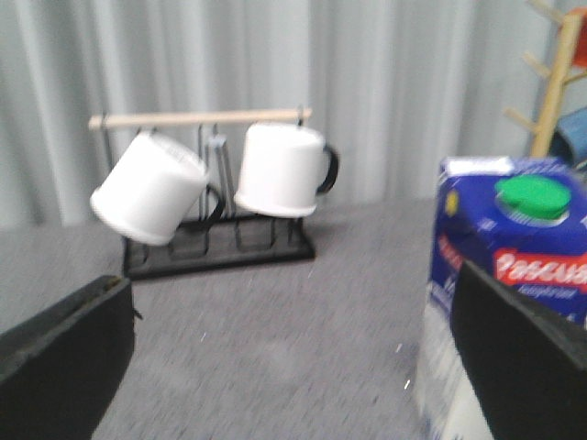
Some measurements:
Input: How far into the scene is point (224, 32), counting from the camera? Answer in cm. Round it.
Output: 61 centimetres.
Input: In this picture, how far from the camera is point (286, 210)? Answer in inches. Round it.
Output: 19 inches.
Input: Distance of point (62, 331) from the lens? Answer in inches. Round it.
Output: 3 inches.
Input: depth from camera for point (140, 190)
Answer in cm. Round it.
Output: 44 centimetres.
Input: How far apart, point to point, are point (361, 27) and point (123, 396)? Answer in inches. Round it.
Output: 21 inches.
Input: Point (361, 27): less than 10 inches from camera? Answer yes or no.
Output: No.
